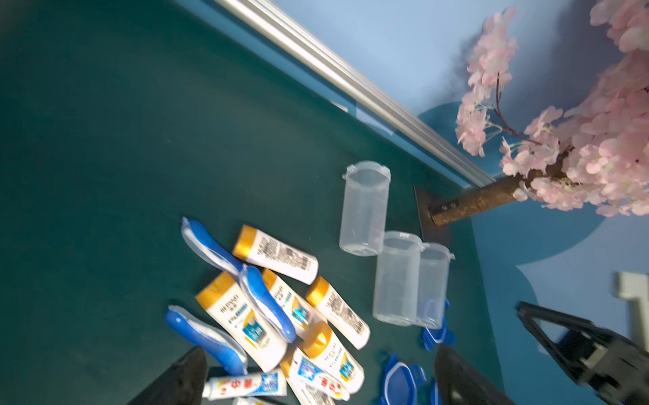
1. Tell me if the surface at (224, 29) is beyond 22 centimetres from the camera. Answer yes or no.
Yes
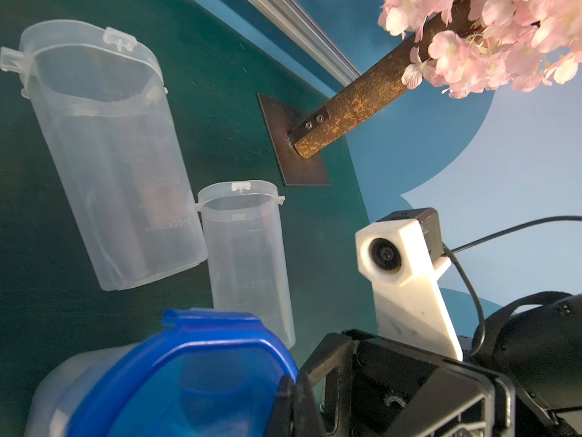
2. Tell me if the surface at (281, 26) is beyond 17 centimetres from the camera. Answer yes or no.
Yes
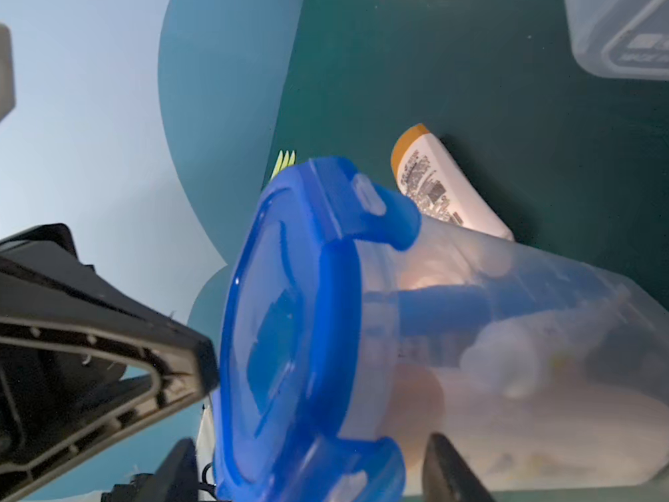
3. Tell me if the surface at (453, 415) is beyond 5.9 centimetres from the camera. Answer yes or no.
Yes
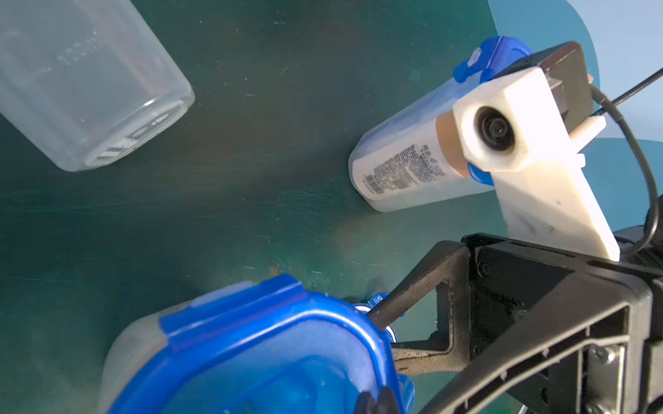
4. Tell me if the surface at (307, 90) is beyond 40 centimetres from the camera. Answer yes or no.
No
